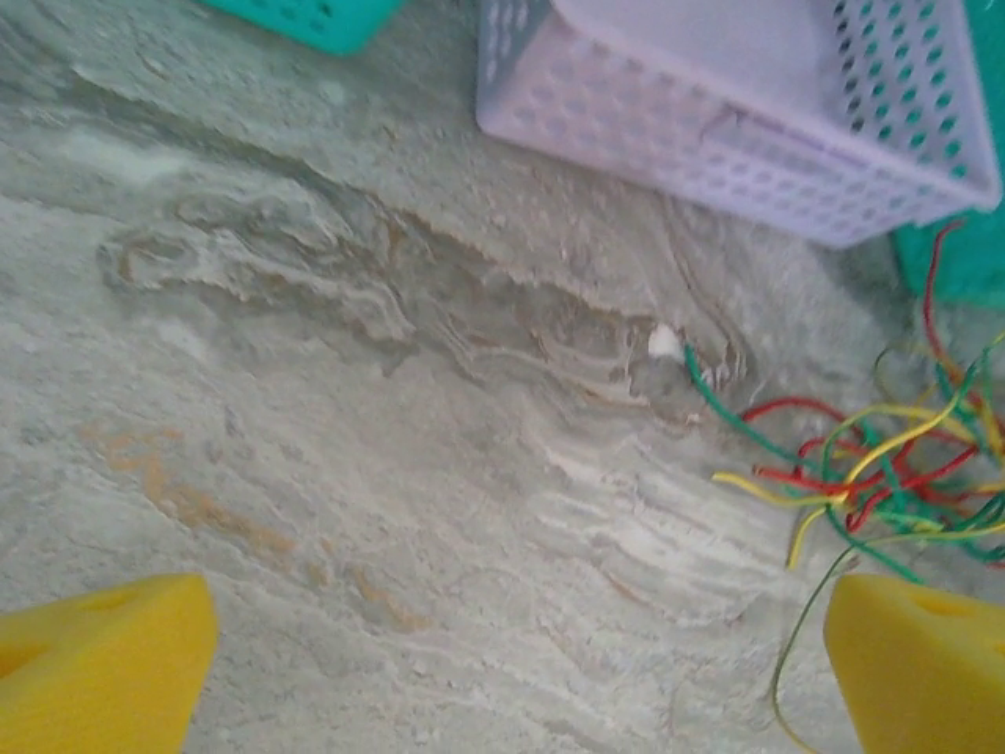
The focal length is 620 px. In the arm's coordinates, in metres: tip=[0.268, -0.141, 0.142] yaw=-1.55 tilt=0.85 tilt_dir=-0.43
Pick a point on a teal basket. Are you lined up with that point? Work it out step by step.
Teal basket: pixel (336, 27)
Where the gripper would land if lowered straight down: (345, 586)
Gap right in the picture ≈ -0.026 m
Gap up in the picture ≈ 0.195 m
Picture right, in the arm's axes = (cos(yaw), sin(yaw)) = (cos(-1.55), sin(-1.55)) = (0.021, -1.000)
Picture up, in the arm's axes = (-sin(yaw), cos(yaw)) = (1.000, 0.021)
Move = gap right × picture right + gap up × picture up = -0.026 × (0.021, -1.000) + 0.195 × (1.000, 0.021) = (0.194, 0.030) m
New position = tip + move = (0.268, -0.141) + (0.194, 0.030) = (0.462, -0.111) m
Distance to move = √(0.194² + 0.030²) = 0.196 m
Lined up (within 0.02 m)? 0.196 ≥ 0.02, so no
